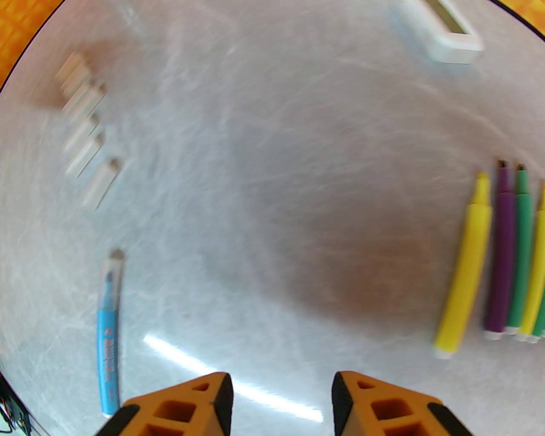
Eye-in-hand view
If the image were rotated by 180 degrees, would the yellow pen seen at (464,286) lie to the right or left of the blue pen seen at (108,299)?
[1] right
[2] left
2
In a left-right flipped copy of this image, is the purple pen seen at (504,232) to the left or right of the gripper?
[1] left
[2] right
1
Picture a shutter sliding up over the image from the bottom. Which gets covered first: the blue pen seen at (108,299) or the purple pen seen at (504,232)?
[1] the blue pen
[2] the purple pen
1
Which way, right or left, would I slide the gripper in a photo edit to move it toward the yellow pen seen at (464,286)?
[1] left
[2] right
2
If something struck the purple pen seen at (504,232) on its left as seen in the photo, would the purple pen seen at (504,232) move toward the edge or the middle of the frame?
[1] the edge
[2] the middle
1
